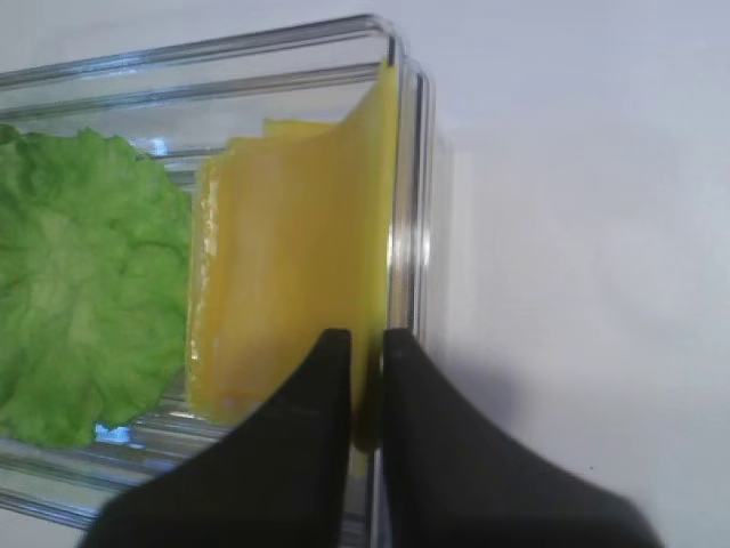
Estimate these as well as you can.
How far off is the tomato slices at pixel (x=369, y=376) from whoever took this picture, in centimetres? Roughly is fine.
no tomato slices visible
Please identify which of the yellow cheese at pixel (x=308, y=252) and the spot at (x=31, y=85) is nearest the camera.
the yellow cheese at pixel (x=308, y=252)
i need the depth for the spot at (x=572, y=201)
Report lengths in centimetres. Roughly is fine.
18 cm
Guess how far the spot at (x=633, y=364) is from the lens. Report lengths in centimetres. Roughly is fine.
17 cm
